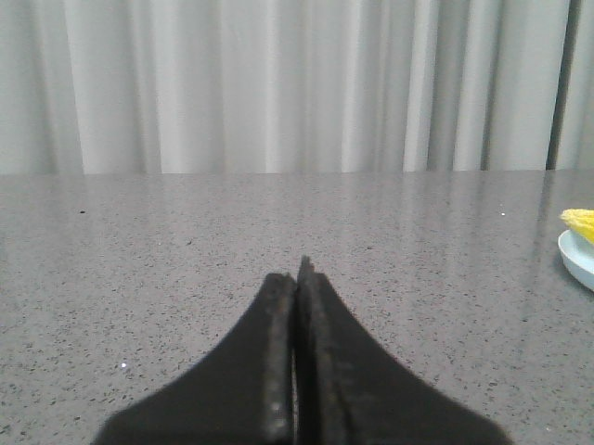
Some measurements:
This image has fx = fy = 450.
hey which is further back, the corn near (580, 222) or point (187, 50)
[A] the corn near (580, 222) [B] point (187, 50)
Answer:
[B] point (187, 50)
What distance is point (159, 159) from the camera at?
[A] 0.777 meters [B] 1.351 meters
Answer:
[A] 0.777 meters
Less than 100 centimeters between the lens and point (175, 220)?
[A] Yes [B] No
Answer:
[A] Yes
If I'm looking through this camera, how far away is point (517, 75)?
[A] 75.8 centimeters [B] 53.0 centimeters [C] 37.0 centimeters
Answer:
[A] 75.8 centimeters
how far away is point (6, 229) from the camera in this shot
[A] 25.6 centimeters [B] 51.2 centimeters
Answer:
[B] 51.2 centimeters
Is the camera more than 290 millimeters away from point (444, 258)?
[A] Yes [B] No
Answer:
[A] Yes
